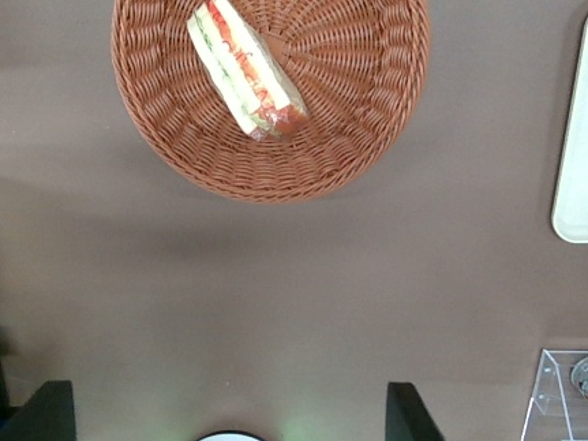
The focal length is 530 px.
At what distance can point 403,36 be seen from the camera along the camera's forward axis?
1.630 ft

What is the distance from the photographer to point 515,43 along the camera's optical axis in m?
0.542

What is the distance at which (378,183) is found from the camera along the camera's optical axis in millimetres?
593

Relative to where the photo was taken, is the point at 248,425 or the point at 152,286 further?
the point at 248,425

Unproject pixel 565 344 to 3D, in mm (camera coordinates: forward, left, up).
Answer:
(677, -342, -157)

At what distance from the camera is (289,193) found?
538 millimetres

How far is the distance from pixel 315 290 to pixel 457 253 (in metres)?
0.172

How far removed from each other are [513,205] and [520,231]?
0.035m

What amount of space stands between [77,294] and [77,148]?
0.606 ft

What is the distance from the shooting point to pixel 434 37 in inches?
21.14

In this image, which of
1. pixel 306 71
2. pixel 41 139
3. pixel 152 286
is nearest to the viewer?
pixel 306 71

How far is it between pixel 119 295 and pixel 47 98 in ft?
0.799

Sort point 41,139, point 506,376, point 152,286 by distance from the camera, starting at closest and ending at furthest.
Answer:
point 41,139, point 152,286, point 506,376

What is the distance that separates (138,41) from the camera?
496 millimetres

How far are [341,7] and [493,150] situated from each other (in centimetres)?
22.6

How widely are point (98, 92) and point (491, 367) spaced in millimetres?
580

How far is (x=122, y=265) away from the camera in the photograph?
0.626m

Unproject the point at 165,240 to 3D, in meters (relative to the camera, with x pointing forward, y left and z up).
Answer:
(0.615, 0.151, -0.024)

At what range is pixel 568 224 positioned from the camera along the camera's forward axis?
61.6 centimetres

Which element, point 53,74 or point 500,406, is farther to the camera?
point 500,406

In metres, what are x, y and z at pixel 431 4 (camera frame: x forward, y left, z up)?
(0.526, -0.136, 0.213)

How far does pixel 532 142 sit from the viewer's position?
0.580 m

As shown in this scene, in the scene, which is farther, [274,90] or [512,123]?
[512,123]
